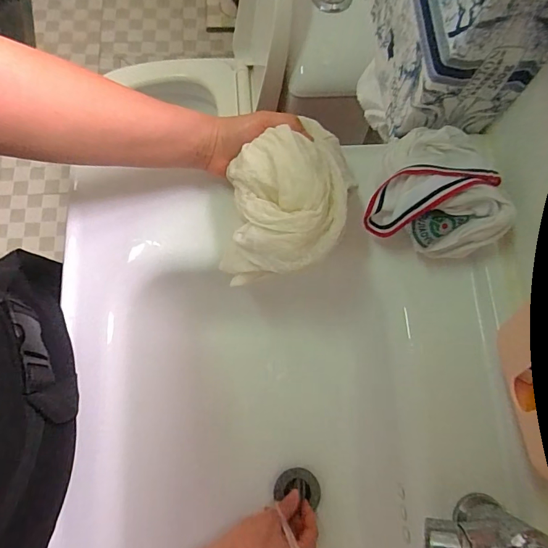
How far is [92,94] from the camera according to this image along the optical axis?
1.142ft

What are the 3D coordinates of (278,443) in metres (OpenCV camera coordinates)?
(0.005, 0.216, 0.527)

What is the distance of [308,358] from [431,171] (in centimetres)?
26.2

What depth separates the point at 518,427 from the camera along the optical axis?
425 millimetres

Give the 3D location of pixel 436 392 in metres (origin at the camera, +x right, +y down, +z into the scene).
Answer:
(0.186, 0.136, 0.475)

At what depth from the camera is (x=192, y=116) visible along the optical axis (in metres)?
0.41

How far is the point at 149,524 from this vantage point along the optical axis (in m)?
0.50

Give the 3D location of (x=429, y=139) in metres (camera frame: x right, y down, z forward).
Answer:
(0.155, -0.134, 0.411)

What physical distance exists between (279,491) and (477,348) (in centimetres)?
29.7

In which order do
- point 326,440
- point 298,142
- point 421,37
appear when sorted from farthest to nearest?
point 326,440 → point 421,37 → point 298,142

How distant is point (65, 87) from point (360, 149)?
1.027 feet

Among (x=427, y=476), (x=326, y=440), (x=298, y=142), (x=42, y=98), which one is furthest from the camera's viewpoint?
(x=326, y=440)

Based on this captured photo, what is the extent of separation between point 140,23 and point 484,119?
1.48m

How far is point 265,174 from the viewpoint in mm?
383

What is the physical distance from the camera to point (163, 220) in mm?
481

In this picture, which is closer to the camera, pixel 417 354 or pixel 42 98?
pixel 42 98

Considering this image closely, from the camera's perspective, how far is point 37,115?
12.70 inches

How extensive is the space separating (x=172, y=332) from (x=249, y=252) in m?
0.17

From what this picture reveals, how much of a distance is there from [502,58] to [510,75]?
0.97 inches

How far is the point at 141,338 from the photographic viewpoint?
0.50 meters

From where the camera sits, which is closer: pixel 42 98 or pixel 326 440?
pixel 42 98

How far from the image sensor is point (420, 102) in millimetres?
433
